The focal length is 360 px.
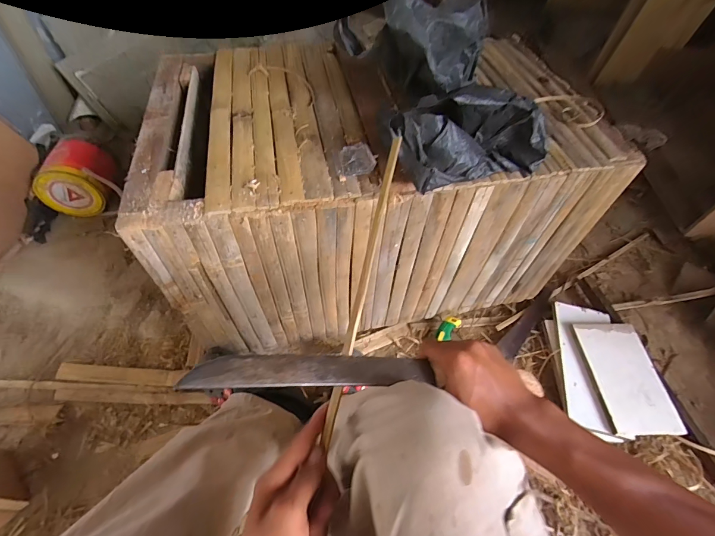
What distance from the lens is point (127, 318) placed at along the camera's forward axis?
833 millimetres

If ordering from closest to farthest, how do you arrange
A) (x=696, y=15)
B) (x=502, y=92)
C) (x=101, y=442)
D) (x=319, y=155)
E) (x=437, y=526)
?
(x=437, y=526), (x=502, y=92), (x=319, y=155), (x=101, y=442), (x=696, y=15)

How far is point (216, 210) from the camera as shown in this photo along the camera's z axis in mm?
468

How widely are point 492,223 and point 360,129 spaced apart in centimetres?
26.7

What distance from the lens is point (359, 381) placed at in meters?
0.328

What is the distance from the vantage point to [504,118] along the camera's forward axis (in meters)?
0.463

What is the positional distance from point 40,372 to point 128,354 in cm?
17.6

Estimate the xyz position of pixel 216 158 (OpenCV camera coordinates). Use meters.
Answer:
(-0.207, -0.161, 0.528)

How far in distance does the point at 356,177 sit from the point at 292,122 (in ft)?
0.560

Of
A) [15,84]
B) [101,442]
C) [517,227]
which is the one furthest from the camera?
[15,84]

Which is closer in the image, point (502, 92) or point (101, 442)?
point (502, 92)

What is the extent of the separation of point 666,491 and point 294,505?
0.295 meters

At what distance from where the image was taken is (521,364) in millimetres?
809

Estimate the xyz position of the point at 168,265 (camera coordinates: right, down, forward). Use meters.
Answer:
(-0.272, -0.004, 0.515)

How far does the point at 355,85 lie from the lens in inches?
25.76

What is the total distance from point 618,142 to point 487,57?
1.038ft

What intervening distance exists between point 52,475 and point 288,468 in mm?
654

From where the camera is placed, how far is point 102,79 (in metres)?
1.124

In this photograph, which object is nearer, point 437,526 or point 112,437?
point 437,526

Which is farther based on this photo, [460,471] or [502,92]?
[502,92]

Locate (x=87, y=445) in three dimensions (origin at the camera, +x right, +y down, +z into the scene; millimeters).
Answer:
(-520, 343, 693)

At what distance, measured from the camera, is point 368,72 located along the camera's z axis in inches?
26.54

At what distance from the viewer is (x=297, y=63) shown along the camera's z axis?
696 millimetres
